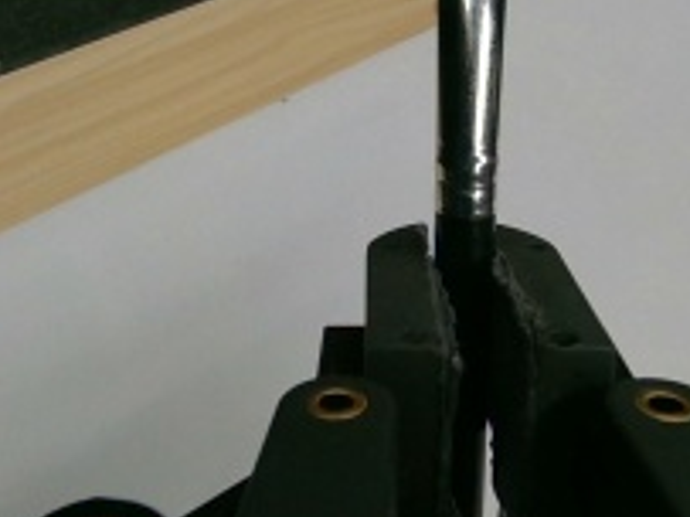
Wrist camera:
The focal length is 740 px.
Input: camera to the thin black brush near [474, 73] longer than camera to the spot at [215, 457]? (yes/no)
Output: No
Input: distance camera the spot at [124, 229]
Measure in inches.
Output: 10.4 inches
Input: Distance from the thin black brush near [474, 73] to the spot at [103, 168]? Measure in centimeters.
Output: 25.0 centimeters
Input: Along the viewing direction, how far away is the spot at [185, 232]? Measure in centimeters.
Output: 26.7 centimeters
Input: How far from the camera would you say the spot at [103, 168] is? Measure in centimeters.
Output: 30.9 centimeters
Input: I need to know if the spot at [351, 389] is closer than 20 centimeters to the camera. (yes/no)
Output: Yes
